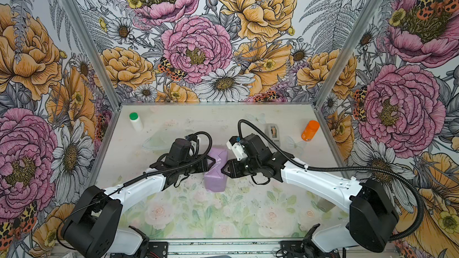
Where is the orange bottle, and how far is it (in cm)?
(312, 126), 101.1 cm
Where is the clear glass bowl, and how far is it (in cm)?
(161, 139), 108.5 cm
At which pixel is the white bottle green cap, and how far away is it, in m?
(135, 120), 1.057 m
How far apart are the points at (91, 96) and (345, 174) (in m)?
1.275
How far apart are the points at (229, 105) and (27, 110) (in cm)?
91.9
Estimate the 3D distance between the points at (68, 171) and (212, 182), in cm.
58.1
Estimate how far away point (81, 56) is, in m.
0.946
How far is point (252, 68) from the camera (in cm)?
111.2
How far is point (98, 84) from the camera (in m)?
1.100
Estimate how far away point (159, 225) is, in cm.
81.5
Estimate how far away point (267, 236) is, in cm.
79.9
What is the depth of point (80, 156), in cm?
93.0
